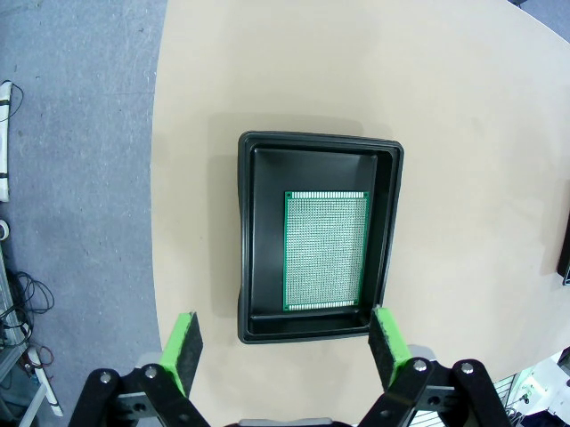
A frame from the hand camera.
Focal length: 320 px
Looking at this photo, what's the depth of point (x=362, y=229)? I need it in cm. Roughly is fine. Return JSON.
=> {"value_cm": 30}
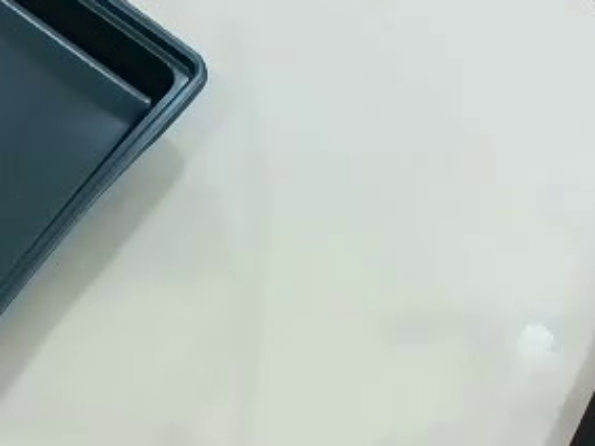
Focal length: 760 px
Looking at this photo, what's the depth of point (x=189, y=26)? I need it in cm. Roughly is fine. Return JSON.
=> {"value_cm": 30}
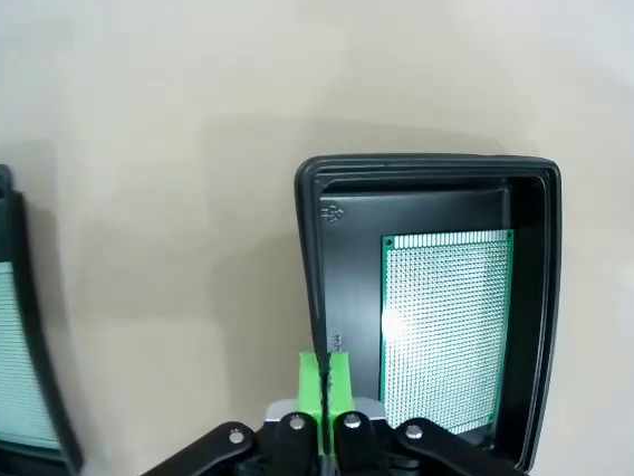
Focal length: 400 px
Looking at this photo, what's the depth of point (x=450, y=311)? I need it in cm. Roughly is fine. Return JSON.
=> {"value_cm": 18}
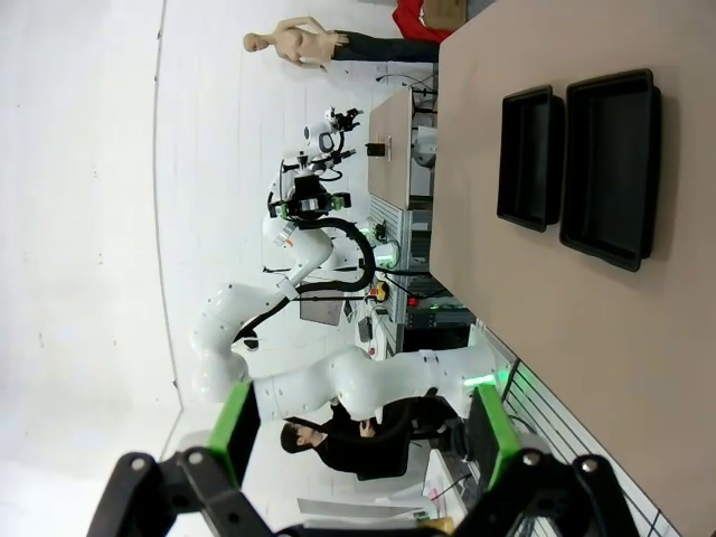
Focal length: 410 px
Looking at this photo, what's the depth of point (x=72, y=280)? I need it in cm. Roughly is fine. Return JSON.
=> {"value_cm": 324}
